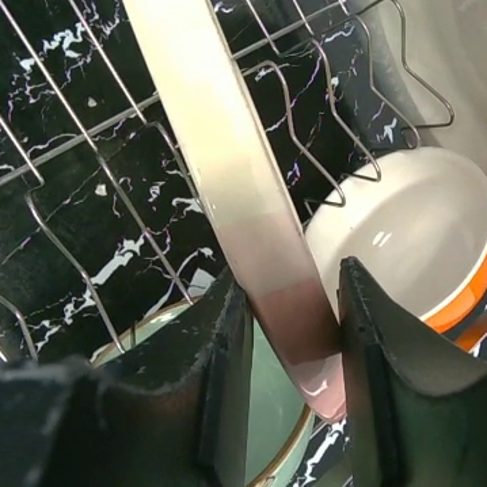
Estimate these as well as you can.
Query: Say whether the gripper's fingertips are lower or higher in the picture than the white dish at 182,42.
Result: lower
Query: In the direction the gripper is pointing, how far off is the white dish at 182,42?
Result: about 0.7cm
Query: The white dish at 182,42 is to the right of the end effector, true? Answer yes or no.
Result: no
